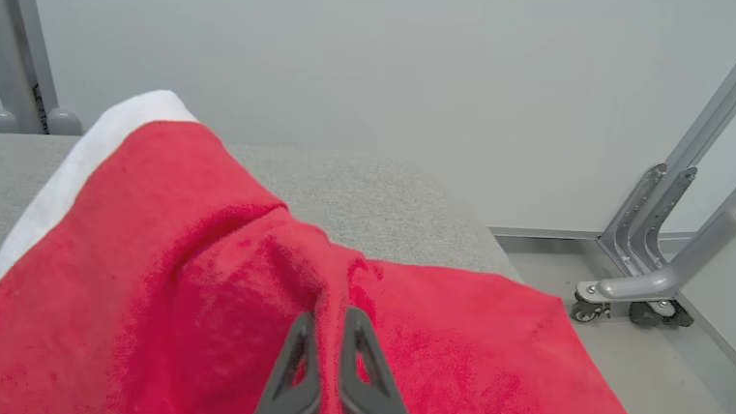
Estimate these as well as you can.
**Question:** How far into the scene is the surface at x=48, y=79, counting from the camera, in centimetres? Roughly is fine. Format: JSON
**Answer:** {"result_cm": 58}

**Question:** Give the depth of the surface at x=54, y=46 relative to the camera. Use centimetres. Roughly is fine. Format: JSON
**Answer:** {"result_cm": 57}

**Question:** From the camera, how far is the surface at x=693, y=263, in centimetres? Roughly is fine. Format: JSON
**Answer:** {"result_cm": 84}

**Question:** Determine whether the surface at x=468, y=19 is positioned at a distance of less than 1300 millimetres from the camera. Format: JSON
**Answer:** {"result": true}

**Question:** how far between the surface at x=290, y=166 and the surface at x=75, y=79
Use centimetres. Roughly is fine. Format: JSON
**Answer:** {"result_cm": 38}

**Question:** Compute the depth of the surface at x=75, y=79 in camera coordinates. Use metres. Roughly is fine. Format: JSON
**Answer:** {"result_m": 0.59}

